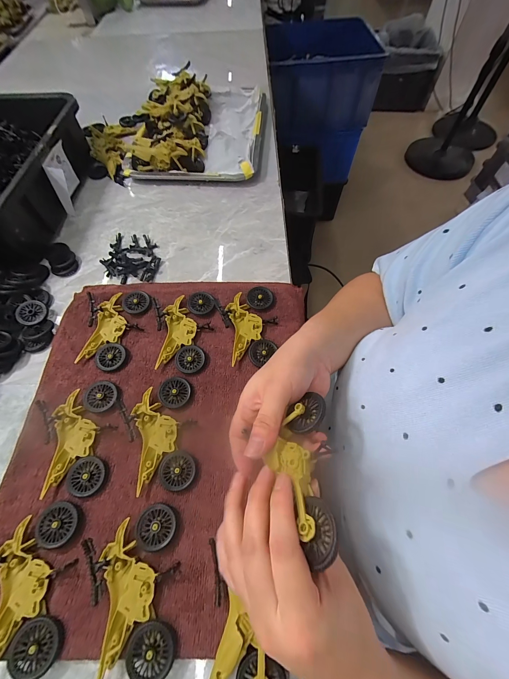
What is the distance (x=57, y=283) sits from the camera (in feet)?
1.377

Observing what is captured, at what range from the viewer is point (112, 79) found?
99.9 centimetres

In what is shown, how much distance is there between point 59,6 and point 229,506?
6.365 feet

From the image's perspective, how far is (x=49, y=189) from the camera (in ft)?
1.450

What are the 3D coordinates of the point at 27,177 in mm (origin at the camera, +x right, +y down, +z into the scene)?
(-339, -242, 407)

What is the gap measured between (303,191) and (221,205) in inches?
38.87

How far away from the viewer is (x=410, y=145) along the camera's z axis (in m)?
1.912

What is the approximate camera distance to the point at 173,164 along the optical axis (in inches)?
20.08

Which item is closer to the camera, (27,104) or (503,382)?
(503,382)

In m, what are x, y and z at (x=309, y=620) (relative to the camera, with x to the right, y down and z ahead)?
(0.029, 0.148, 0.144)

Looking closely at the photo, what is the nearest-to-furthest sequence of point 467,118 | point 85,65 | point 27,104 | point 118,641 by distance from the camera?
point 118,641 → point 27,104 → point 85,65 → point 467,118

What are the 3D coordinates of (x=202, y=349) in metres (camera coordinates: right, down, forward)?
(-0.067, 0.014, 0.353)

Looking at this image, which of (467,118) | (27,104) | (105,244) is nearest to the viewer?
(105,244)

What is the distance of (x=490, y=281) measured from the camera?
193mm

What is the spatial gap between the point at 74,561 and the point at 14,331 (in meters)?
0.288

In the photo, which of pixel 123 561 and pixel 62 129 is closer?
pixel 123 561

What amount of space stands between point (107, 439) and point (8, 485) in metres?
0.104

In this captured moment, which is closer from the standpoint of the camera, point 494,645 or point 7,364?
point 494,645

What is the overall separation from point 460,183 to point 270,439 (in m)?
2.246

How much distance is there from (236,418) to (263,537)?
105 mm

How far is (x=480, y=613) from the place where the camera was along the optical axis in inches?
6.22

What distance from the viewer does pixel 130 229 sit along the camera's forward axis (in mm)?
477

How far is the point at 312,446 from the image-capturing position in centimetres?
22.6
